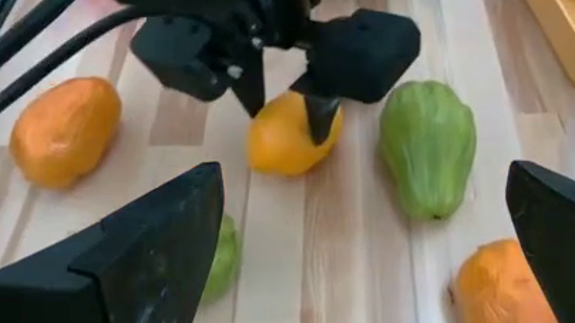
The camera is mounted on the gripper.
As seen from the camera, a string stretched from the gripper to the green squash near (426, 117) would run in which direction, left or right? Answer: Right
Reading across the image the way English is read, which one comes earlier, the orange fruit near (283, 152) or the green squash? Answer: The orange fruit
Viewing this image upside down (turned, not mirrored), which side of the yellow fruit near (66, 125) is the orange fruit near (283, 152) on, left or right? Answer: Left
